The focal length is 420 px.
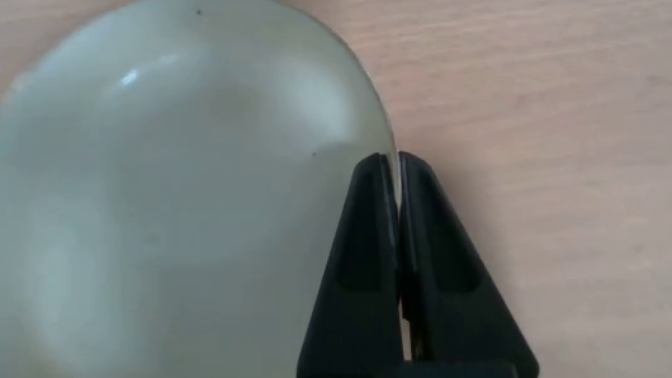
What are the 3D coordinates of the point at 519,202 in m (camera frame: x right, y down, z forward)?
(0.062, 0.004, 0.138)

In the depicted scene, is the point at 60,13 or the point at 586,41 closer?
the point at 586,41

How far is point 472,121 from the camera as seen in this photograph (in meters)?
0.149

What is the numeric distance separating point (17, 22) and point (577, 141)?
25.9cm

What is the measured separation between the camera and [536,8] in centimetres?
15.7

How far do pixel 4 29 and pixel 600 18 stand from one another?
0.269 m

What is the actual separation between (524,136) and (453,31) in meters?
0.052

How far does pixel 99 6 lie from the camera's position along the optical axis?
0.204 metres

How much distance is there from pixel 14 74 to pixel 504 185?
22.2 centimetres

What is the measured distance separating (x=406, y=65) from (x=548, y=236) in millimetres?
82

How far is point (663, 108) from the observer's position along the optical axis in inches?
5.37

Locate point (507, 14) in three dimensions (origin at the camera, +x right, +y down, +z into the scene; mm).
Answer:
(68, -69, 159)

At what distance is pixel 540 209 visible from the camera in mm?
136

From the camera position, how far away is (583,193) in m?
0.134

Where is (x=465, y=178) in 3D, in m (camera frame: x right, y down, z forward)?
(0.046, -0.004, 0.144)

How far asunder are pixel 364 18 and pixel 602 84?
95 mm

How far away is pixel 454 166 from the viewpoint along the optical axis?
0.146 meters

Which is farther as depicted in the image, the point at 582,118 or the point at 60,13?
the point at 60,13

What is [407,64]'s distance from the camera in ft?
0.528

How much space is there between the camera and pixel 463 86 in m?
0.154
